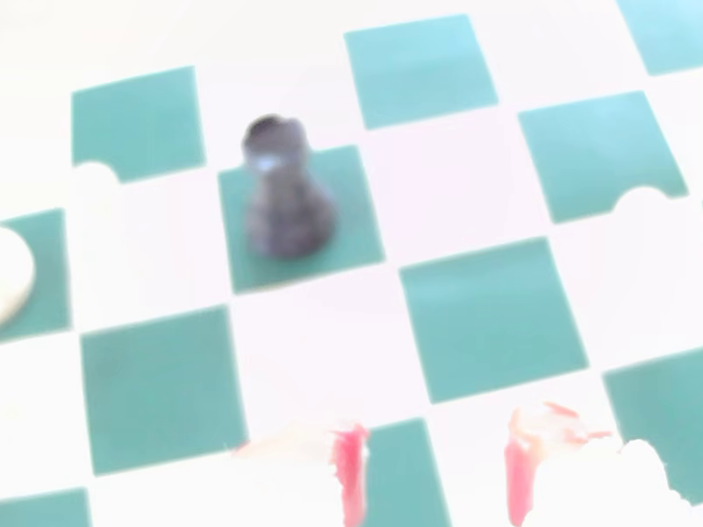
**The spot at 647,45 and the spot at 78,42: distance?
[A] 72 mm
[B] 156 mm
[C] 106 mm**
B

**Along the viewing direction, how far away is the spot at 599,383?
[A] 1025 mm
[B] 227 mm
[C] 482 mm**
B

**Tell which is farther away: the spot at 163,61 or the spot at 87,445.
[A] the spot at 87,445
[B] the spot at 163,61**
B

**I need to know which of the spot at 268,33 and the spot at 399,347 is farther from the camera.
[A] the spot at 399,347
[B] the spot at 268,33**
B

